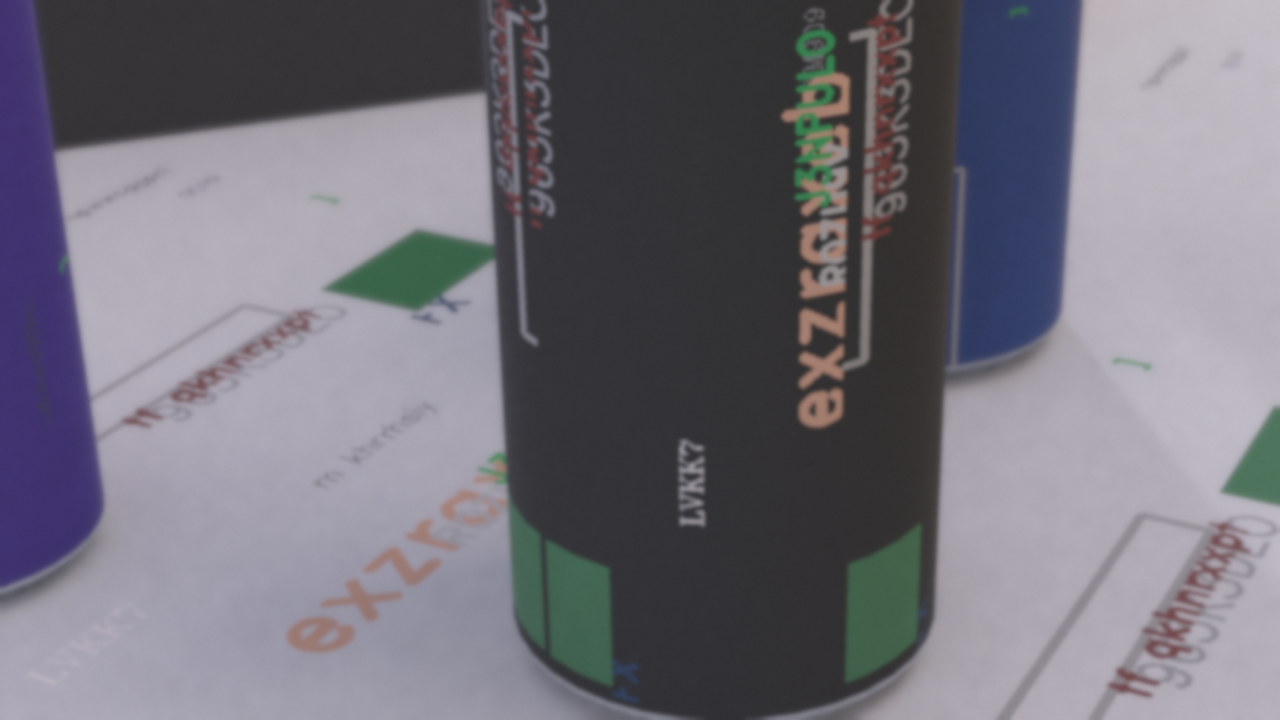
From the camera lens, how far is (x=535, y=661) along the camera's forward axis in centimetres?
34.0

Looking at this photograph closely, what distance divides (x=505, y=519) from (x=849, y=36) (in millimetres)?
134

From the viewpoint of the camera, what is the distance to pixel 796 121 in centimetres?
28.4

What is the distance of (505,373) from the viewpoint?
1.067 ft

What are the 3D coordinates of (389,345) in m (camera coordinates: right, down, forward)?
(-0.050, -0.003, 0.449)

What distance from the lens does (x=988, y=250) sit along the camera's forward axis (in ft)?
1.36

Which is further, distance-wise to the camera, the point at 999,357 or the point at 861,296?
the point at 999,357

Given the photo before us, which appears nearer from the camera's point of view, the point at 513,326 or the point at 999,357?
the point at 513,326

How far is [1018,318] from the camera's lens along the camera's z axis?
42.7cm

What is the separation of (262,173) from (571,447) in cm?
24.2

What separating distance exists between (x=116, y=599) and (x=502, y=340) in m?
0.09

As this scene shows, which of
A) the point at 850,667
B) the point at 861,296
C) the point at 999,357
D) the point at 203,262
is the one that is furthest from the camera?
the point at 203,262

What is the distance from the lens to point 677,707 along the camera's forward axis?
324 mm

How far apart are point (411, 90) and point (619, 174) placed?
0.29 m

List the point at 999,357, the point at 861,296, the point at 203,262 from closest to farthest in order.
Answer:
the point at 861,296 < the point at 999,357 < the point at 203,262

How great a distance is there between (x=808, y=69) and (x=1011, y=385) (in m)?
0.16

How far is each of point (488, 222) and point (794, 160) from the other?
0.22 m

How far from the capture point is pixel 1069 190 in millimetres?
433

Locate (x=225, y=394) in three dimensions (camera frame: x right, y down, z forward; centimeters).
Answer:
(-7.9, 0.7, 43.1)

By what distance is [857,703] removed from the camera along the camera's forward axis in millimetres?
336

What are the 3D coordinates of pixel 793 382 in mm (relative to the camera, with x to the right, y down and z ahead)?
(21, 3, 301)

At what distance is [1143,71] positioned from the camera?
1.925ft
